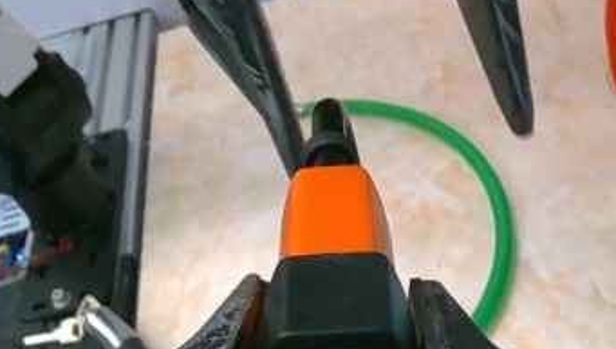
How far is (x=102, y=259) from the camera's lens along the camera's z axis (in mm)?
600

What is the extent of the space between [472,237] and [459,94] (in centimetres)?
15.3

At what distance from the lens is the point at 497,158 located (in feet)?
1.885

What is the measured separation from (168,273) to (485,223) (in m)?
0.234

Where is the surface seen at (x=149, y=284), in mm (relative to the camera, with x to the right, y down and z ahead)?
(-115, 81, 584)

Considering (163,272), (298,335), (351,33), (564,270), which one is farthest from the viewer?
(351,33)

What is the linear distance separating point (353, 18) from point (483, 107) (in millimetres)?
197

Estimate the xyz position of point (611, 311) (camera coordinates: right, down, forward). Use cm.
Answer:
(18.3, 8.3, 45.6)

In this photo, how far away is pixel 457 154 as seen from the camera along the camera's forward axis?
0.588 meters

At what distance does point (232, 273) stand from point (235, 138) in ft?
0.497

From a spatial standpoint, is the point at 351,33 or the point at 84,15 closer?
the point at 351,33

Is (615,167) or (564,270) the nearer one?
(564,270)

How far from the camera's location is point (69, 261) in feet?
1.990

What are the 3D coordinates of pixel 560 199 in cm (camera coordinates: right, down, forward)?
(17.6, 1.8, 52.9)

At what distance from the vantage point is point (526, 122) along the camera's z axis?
0.193m

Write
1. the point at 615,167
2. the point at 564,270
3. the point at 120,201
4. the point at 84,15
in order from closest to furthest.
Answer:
the point at 564,270
the point at 615,167
the point at 120,201
the point at 84,15

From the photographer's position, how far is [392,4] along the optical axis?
0.758 metres

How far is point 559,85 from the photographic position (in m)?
0.611

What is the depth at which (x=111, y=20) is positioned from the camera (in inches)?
34.67

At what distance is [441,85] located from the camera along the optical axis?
0.652 metres

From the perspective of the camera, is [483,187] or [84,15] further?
[84,15]

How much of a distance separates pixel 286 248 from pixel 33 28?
83.7 centimetres

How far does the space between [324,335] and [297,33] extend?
27.00 inches
